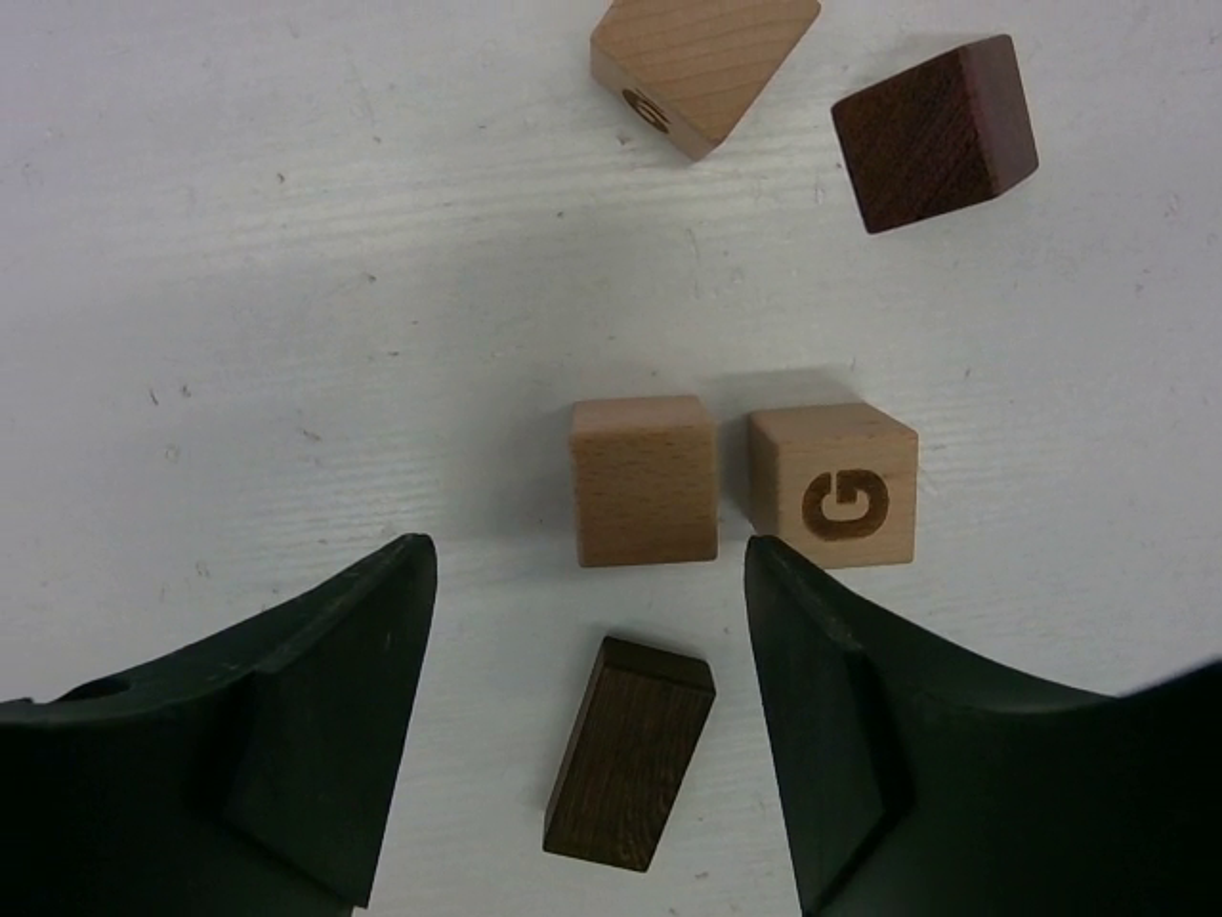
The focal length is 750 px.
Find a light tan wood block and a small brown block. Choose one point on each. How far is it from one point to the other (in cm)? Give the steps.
Light tan wood block: at (690, 62), depth ≈ 13.3 cm
Small brown block: at (646, 705), depth ≈ 18.8 cm
Offset across the image ≈ 13.3 cm
Depth offset = 18.8 - 13.3 = 5.5 cm
Distance = √(offset across the image² + depth offset²) = √(13.3² + 5.5²) = 14.4 cm
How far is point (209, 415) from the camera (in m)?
0.177
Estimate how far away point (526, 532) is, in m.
0.188
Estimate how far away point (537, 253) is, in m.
0.169
